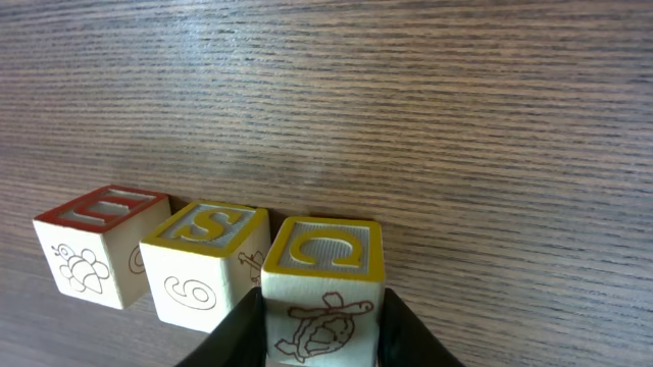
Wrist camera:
extra depth of pixel (x=50, y=178) over pixel (x=58, y=227) (millimetres) = 38
pixel (x=373, y=258) observed depth (millimetres) = 84
range to pixel (x=305, y=161) (millimetres) = 103
pixel (x=374, y=317) distance from viewpoint (millimetres) = 79
camera range to pixel (x=637, y=343) (millimetres) = 96
pixel (x=381, y=87) range from camera (millimetres) = 89
pixel (x=58, y=227) distance from pixel (x=374, y=317) (millimetres) = 99
real distance pixel (x=50, y=178) to pixel (x=637, y=343) (millimetres) = 218
